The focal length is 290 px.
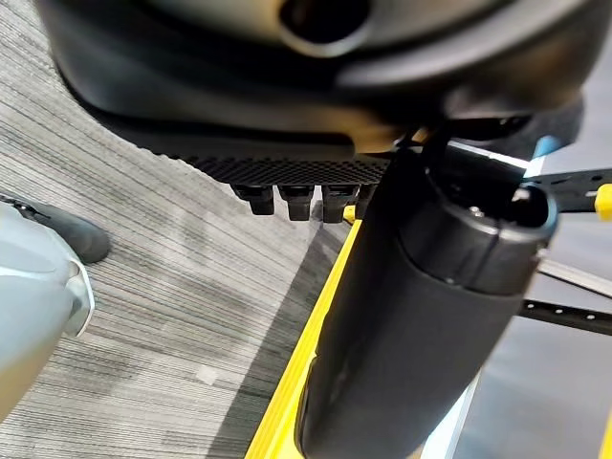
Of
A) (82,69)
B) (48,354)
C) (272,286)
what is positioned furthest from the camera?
(272,286)

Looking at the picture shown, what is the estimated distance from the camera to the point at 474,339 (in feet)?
0.22

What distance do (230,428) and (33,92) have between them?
702mm

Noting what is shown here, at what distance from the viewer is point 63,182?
1.473 ft

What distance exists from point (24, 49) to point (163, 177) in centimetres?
25.1

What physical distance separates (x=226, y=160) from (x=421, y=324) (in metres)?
0.06

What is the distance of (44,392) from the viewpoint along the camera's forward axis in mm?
452

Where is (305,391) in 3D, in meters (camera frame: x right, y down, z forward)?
(-0.005, 0.051, 0.098)

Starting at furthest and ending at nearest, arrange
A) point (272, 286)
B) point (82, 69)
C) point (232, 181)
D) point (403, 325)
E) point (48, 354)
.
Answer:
point (272, 286)
point (48, 354)
point (232, 181)
point (403, 325)
point (82, 69)

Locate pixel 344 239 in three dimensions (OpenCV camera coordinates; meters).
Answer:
(0.064, -0.006, 0.780)

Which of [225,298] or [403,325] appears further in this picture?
[225,298]

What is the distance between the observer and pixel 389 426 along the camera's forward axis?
3.22 inches

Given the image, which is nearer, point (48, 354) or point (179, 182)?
point (48, 354)

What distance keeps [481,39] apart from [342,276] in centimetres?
6.0

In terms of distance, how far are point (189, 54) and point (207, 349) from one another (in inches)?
25.25

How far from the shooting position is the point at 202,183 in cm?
56.4

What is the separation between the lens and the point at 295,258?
697 millimetres

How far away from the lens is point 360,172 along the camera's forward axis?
0.280 feet

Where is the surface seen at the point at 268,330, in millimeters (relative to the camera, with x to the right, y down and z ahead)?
(-121, 204, 670)

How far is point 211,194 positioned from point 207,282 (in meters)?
0.18

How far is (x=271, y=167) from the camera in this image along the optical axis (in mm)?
86

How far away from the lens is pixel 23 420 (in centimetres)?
43.7

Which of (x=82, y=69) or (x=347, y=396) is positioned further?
(x=347, y=396)
